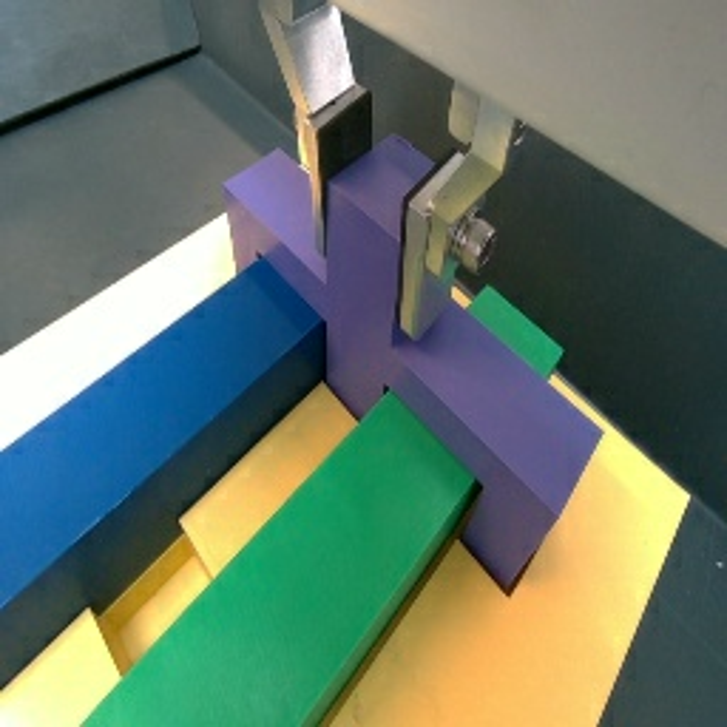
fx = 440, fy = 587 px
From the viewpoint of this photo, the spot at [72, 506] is 0.129 m away.
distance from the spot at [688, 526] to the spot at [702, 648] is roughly 0.046 m
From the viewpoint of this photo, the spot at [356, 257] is 0.139 m away.
